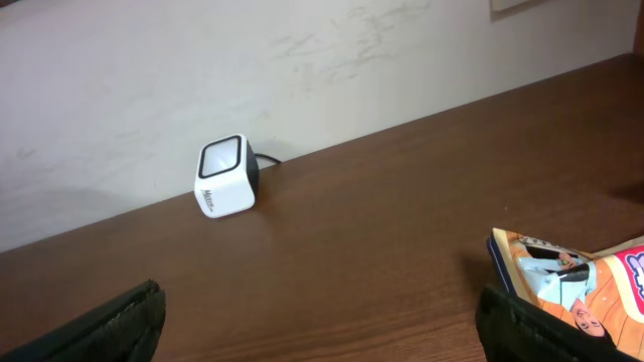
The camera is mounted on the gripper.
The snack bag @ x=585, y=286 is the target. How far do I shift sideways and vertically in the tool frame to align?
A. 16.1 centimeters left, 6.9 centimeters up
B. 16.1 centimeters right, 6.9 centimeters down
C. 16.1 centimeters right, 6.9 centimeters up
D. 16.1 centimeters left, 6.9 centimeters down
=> B
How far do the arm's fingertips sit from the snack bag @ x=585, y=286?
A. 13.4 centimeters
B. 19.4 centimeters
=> B
